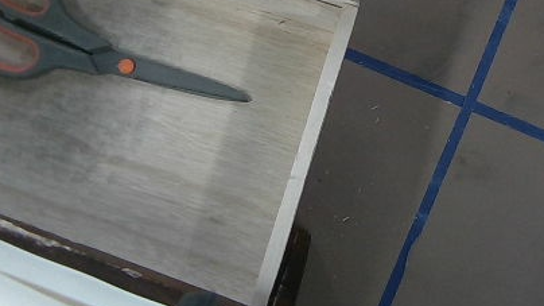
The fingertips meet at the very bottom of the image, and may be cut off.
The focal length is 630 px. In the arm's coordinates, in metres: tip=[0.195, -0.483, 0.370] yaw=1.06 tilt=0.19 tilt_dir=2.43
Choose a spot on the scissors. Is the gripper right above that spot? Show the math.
Scissors: at (34, 39)
Going straight down, the gripper lands at: (361, 181)
Gap right in the picture ≈ -0.211 m
Gap up in the picture ≈ 0.106 m
Picture right, in the arm's axes = (cos(yaw), sin(yaw)) = (cos(1.06), sin(1.06)) = (0.489, 0.872)
Picture up, in the arm's axes = (-sin(yaw), cos(yaw)) = (-0.872, 0.489)
Move = gap right × picture right + gap up × picture up = -0.211 × (0.489, 0.872) + 0.106 × (-0.872, 0.489) = (-0.196, -0.132) m
New position = tip + move = (0.195, -0.483) + (-0.196, -0.132) = (-0.001, -0.615) m
Length of the move = √((-0.196)² + (-0.132)²) = 0.236 m
Lined up (within 0.02 m)? 0.236 ≥ 0.02, so no
